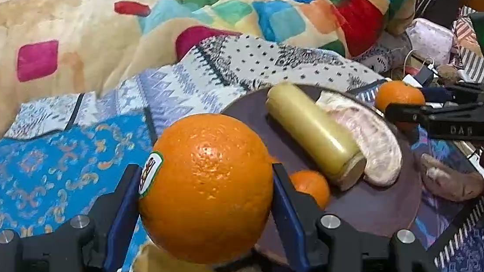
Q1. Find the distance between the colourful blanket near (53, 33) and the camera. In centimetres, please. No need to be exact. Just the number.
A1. 46

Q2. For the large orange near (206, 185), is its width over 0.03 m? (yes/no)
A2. Yes.

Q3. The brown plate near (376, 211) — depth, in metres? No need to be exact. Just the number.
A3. 0.17

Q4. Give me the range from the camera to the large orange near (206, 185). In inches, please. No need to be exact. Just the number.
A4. 3

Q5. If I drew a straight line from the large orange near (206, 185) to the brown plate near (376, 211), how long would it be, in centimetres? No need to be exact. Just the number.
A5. 17

